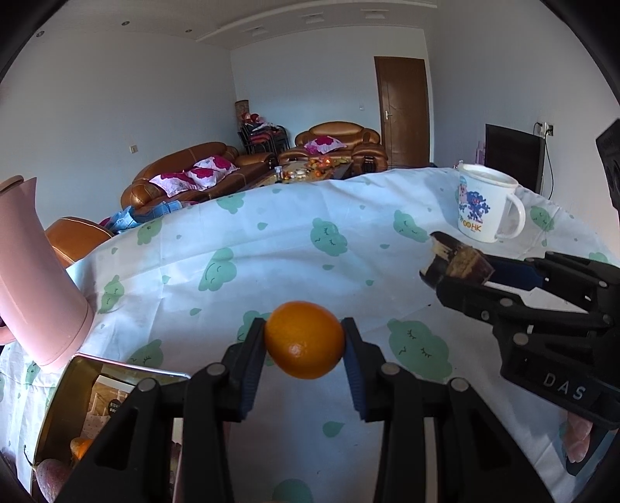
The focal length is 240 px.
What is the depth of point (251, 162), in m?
3.077
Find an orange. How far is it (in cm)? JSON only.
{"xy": [304, 337], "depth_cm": 9.5}
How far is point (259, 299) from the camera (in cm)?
23.1
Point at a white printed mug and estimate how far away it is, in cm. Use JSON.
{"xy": [485, 189], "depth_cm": 22.6}
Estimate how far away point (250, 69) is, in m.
3.161
